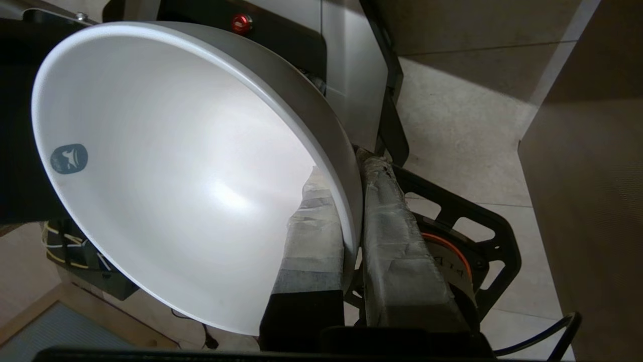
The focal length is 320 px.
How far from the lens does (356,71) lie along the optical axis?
1.441 feet

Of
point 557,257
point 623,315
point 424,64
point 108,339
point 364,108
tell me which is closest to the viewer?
point 623,315

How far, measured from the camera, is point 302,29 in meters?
0.437

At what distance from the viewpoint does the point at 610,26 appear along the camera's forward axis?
0.410 metres

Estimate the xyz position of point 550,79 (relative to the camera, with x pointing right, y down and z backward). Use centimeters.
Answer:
(39.1, -18.0, -55.5)

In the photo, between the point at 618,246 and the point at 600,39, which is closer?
the point at 618,246

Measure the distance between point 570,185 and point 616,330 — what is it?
0.584ft

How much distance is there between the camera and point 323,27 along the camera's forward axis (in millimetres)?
424

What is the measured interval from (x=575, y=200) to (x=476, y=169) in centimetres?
33.6

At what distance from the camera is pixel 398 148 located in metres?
0.500

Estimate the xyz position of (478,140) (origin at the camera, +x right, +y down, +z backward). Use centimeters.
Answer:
(31.4, -8.8, -65.6)

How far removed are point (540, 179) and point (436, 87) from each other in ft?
0.869

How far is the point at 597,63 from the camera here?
16.11 inches

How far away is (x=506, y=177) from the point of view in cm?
67.4

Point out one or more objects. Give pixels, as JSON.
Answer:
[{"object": "dish", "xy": [176, 166]}]

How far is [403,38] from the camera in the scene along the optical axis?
607 millimetres

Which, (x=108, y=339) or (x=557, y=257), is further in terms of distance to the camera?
(x=108, y=339)

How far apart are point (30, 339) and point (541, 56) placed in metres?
2.072
